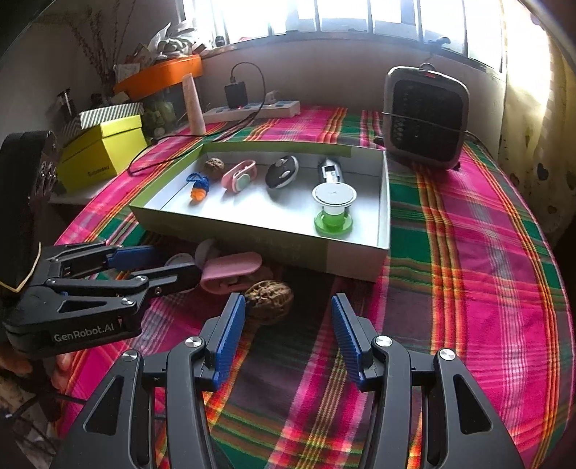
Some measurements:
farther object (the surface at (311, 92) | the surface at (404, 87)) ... the surface at (311, 92)
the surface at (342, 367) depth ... 111 mm
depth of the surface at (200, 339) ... 76 mm
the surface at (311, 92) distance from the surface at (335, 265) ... 572 mm
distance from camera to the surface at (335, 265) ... 147 mm
